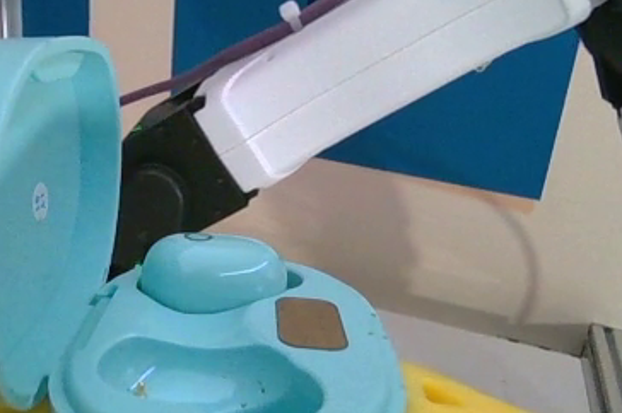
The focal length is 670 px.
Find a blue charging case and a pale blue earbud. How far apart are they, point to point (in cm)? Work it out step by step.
Blue charging case: at (221, 379), depth ≈ 8.2 cm
Pale blue earbud: at (193, 272), depth ≈ 9.1 cm
Offset in the image plane ≈ 1.2 cm
Depth offset = 9.1 - 8.2 = 0.9 cm
Distance = sqrt(offset in the image plane^2 + depth offset^2) = sqrt(1.2^2 + 0.9^2) = 1.5 cm
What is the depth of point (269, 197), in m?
0.796
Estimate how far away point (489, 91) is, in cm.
66.9
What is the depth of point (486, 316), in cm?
74.2
